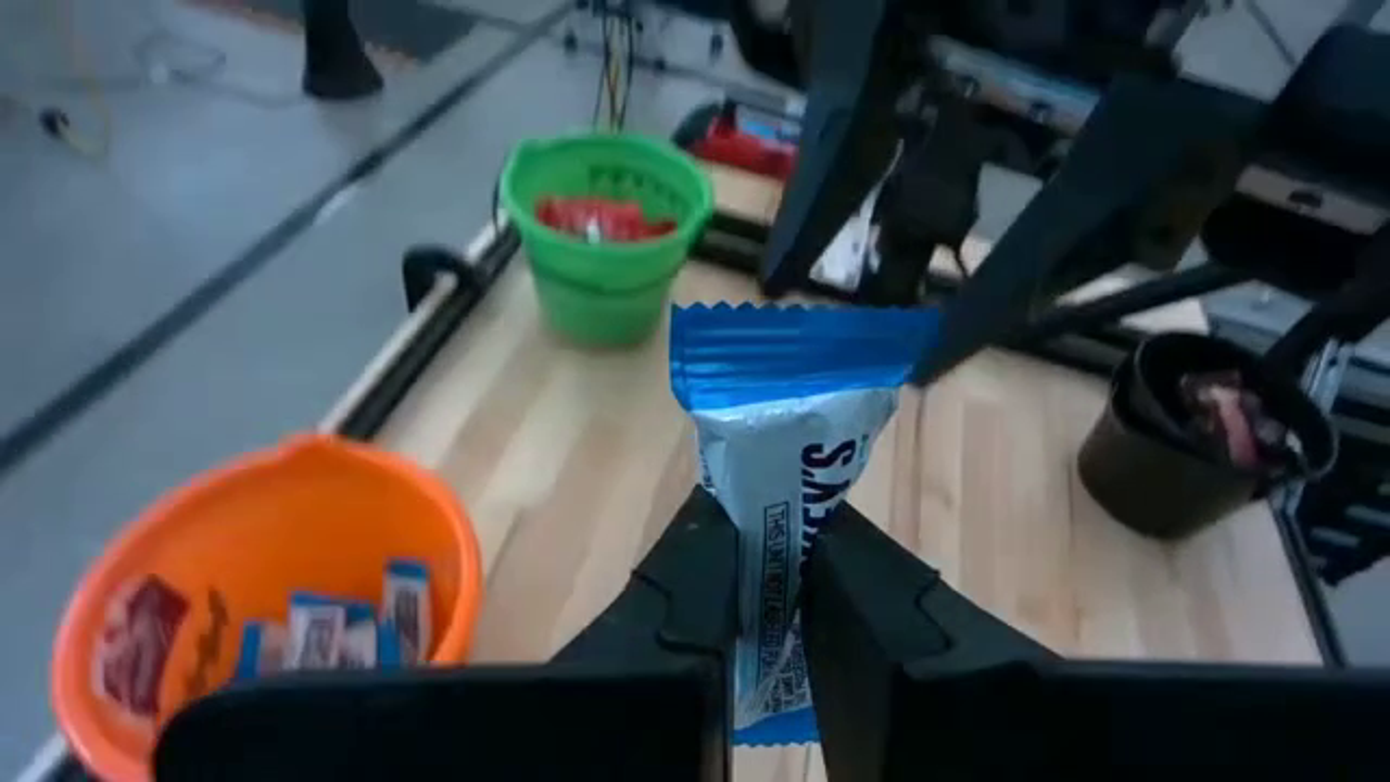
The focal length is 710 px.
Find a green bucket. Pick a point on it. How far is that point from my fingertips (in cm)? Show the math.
Where the fingertips would meet: pixel (766, 521), depth ≈ 11.0 cm
Green bucket: pixel (600, 281), depth ≈ 53.5 cm
Forward = object depth − fingertip depth = 53.5 − 11.0 = 42.5 cm
Right of the fingertips ≈ -8.6 cm
Down from the fingertips ≈ -10.8 cm
Distance = √(forward² + right² + down²) = √(42.5² + (-8.6)² + (-10.8)²) = 44.7 cm
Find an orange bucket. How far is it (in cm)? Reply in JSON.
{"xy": [296, 520], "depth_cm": 38.4}
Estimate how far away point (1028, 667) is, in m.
0.044
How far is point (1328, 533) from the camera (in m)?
0.751
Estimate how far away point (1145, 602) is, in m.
0.533
